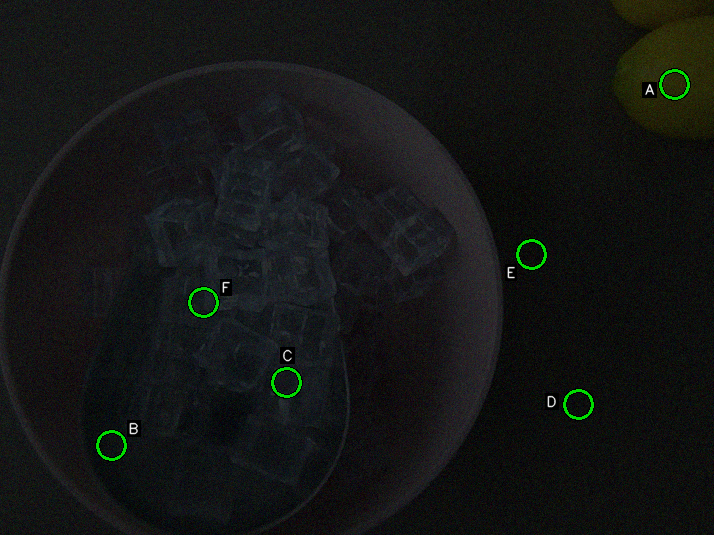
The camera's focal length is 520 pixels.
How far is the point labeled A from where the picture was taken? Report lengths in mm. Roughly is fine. 285 millimeters
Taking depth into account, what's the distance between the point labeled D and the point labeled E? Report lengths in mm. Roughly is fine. 94 millimeters
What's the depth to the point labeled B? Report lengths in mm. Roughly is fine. 190 millimeters
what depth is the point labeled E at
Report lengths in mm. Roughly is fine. 320 millimeters
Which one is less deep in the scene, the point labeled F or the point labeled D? the point labeled F
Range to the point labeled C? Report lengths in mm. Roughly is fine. 215 millimeters
